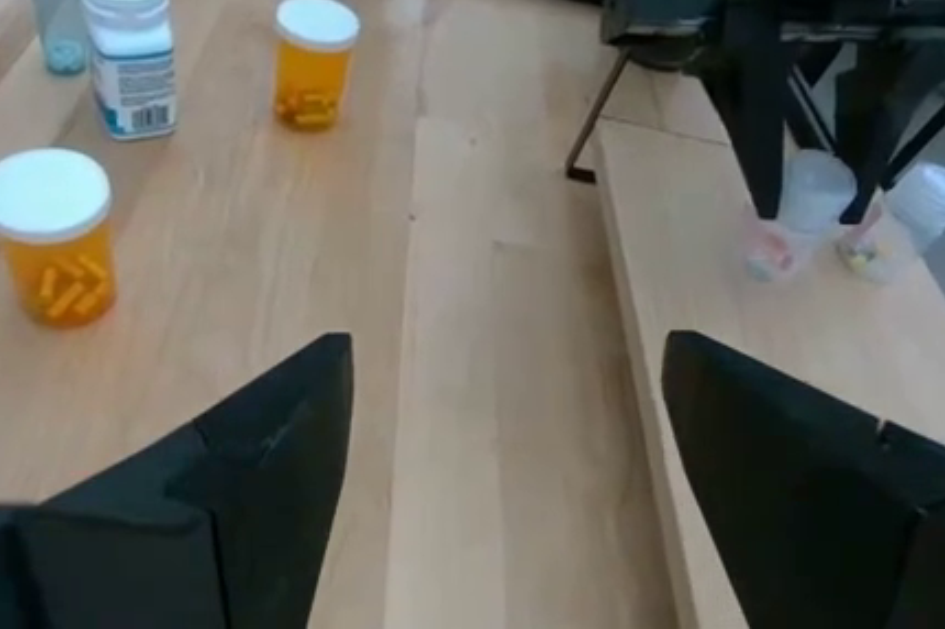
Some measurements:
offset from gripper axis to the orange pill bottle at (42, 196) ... 16.0 centimeters to the left, then 2.4 centimeters down.
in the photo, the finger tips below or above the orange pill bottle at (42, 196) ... Below.
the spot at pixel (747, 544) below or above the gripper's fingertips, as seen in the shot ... Below.
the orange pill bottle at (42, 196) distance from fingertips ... 22.6 centimeters.
